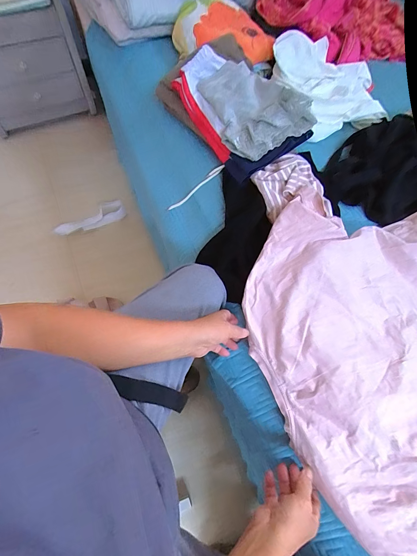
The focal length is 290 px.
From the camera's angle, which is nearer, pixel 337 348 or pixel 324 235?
pixel 337 348

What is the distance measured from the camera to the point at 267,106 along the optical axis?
0.64 m

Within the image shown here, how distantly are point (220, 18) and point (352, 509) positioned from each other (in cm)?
120.5

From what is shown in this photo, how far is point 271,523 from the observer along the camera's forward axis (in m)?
0.38

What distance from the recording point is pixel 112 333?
1.288ft

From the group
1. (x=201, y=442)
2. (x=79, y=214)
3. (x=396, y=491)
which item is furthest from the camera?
(x=79, y=214)

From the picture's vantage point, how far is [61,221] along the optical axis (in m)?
1.19

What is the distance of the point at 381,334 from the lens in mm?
518

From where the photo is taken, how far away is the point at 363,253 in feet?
1.86

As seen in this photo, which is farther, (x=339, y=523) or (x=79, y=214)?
(x=79, y=214)

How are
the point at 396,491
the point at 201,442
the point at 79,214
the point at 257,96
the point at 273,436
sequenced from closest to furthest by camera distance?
the point at 396,491
the point at 273,436
the point at 257,96
the point at 201,442
the point at 79,214

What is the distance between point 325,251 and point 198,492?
746 millimetres

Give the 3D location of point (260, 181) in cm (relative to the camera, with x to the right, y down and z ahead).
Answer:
(11.1, -20.8, 62.1)

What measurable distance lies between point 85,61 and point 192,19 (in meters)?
0.74

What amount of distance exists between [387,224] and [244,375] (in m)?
0.46

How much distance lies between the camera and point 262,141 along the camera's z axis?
0.62m

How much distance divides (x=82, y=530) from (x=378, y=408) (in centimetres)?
43.7

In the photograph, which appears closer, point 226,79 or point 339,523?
point 339,523

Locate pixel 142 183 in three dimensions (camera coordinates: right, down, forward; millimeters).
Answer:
(-268, -383, 1176)

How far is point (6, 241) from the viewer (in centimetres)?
120.5

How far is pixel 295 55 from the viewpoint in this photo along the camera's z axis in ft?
2.69

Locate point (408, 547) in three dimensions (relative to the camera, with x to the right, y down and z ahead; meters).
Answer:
(0.270, 0.364, 0.390)

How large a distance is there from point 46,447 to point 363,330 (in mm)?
505
